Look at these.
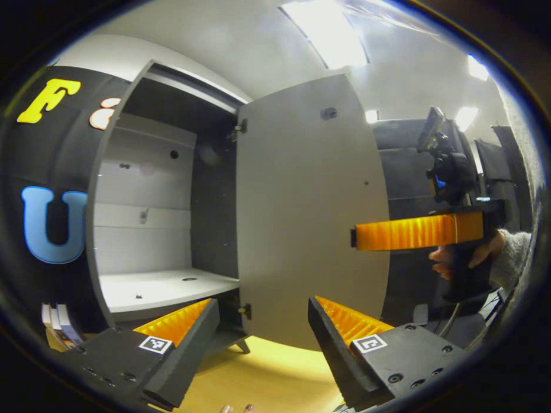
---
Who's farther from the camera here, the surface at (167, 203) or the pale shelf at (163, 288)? surface at (167, 203)
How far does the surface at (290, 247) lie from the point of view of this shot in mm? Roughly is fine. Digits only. 404
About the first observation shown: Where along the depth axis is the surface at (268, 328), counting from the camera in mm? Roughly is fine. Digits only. 409
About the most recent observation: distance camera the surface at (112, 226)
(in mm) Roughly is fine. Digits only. 402
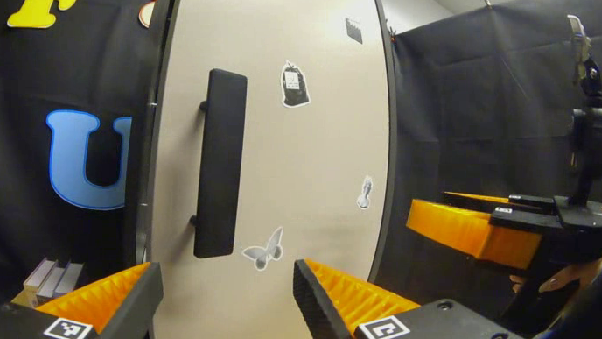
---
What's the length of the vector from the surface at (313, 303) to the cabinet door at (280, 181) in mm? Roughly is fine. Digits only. 179
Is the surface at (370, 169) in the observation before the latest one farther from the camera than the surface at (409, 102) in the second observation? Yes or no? no
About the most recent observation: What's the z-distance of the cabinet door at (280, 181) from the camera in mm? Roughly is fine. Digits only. 290
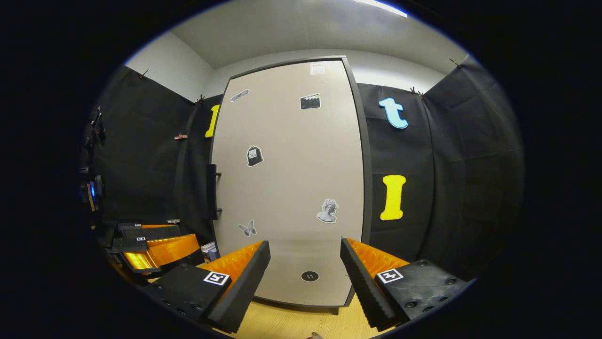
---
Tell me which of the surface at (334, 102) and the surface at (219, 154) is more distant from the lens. surface at (219, 154)
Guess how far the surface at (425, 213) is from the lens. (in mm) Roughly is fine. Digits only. 708
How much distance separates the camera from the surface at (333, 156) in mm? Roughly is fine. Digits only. 326
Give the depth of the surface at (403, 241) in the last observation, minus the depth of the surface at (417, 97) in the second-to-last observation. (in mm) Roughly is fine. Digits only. -538
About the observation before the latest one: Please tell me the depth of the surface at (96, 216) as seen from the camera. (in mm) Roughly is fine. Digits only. 596
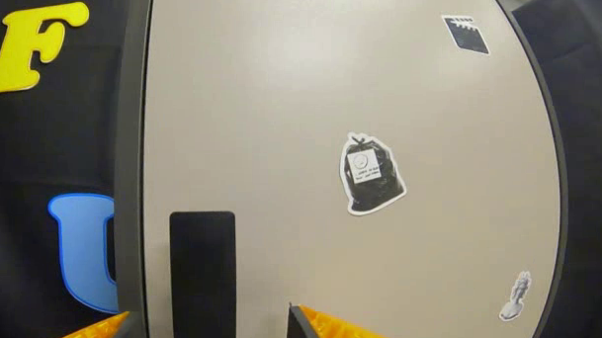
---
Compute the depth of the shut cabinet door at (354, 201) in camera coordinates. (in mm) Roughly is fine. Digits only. 188
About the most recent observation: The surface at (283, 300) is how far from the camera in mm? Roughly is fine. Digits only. 168
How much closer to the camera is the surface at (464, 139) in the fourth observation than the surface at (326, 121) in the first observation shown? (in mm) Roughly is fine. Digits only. 163
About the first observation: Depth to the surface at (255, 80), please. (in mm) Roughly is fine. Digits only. 1443
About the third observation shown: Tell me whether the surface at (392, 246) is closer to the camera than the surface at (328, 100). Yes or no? no
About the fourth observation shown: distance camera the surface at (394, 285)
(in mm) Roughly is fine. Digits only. 185
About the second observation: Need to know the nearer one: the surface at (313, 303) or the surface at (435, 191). surface at (313, 303)
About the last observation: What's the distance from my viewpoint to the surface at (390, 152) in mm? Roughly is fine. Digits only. 199
